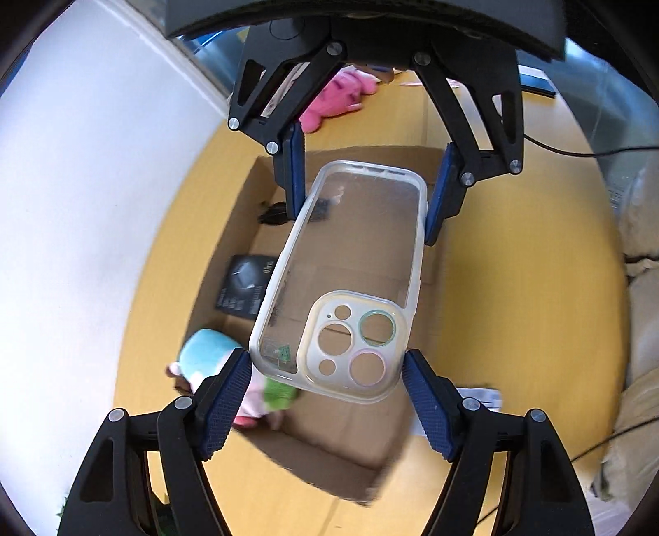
1. Pixel (225, 257) to pixel (347, 424), how far (cm)? Digits only.
32.7
2. distance camera pixel (347, 424)
I need it in cm. Digits only.
29.5
3. how far apart pixel (410, 106) and pixel (511, 214)
I need it in cm. Digits only.
33.9
